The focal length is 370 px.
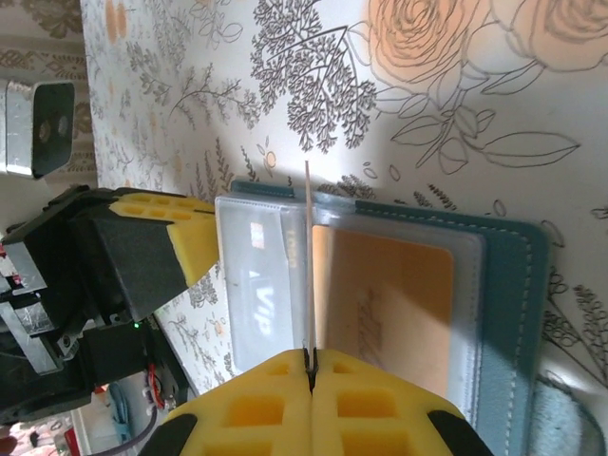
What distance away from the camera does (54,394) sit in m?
0.336

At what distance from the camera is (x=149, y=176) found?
1.097ft

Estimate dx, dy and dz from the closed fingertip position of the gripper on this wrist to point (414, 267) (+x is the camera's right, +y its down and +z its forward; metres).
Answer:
(0.029, -0.024, 0.011)

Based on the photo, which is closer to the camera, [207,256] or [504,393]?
[504,393]

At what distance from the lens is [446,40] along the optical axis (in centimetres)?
9.8

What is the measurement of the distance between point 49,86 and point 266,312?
0.137 m

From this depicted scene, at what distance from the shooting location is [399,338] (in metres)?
0.114

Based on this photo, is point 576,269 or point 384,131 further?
point 384,131

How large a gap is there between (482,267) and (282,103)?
106 millimetres

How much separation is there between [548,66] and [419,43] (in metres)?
0.036

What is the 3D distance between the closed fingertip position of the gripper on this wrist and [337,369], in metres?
0.015

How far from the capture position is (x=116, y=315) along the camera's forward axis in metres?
0.196

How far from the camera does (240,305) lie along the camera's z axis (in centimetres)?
17.7

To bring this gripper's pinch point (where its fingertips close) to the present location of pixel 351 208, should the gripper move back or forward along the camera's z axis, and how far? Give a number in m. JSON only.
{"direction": "forward", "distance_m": 0.042}

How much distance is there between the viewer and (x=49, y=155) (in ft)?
0.560

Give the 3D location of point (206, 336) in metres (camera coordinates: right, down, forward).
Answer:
(-0.077, 0.084, 0.286)

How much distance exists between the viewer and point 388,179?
0.121 m

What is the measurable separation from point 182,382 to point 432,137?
0.337 meters

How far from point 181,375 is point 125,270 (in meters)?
0.213

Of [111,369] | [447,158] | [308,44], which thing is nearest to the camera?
[447,158]

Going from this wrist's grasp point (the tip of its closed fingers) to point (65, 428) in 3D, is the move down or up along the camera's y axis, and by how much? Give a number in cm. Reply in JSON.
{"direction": "down", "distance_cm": 40.1}

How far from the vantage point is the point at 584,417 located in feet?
0.285

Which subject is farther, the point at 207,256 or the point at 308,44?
the point at 207,256

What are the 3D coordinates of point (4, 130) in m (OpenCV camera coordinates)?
(-0.124, -0.040, 0.150)

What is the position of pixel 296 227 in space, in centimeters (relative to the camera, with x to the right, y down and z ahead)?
(-0.4, 0.0, 14.1)

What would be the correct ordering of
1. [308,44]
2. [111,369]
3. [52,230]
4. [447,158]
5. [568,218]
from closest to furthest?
[568,218] < [447,158] < [308,44] < [52,230] < [111,369]

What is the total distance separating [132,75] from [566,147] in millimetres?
342
